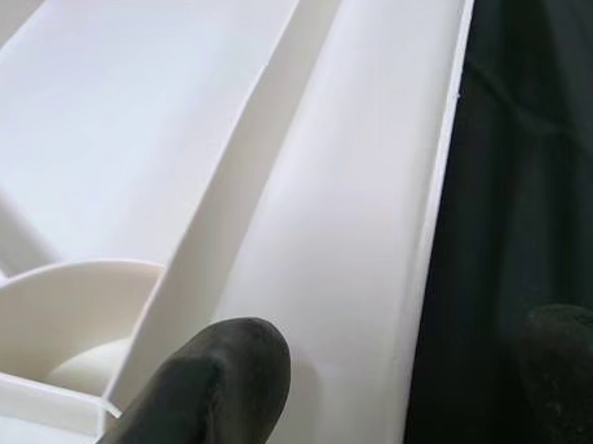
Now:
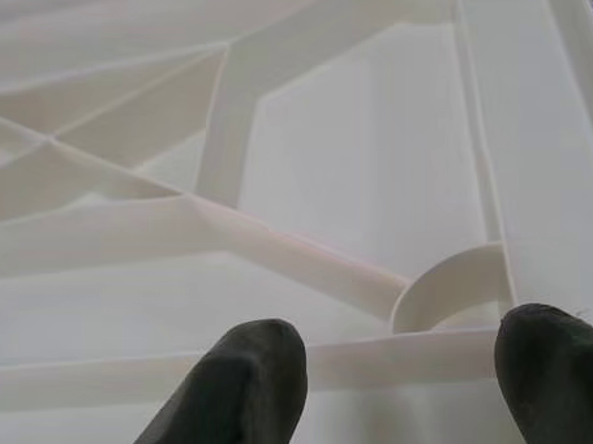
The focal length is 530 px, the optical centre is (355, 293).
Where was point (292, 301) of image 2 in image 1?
out of view
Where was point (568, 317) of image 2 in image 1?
on the gripper
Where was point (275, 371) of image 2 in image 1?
on the gripper
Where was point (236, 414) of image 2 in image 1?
on the gripper
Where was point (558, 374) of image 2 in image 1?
on the gripper
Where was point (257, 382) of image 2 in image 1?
on the gripper
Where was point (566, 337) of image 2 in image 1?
on the gripper
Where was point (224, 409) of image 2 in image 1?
on the gripper
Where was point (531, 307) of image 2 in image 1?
on the gripper
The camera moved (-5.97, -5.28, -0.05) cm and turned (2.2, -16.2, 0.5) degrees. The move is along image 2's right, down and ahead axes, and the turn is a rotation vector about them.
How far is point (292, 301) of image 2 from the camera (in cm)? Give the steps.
In image 1: out of view, so can't triangulate
Depth by eye: about 15.9 cm
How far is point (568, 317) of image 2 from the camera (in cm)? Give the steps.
In image 1: it moves with the camera, so can't triangulate
Depth by eye: about 8.8 cm
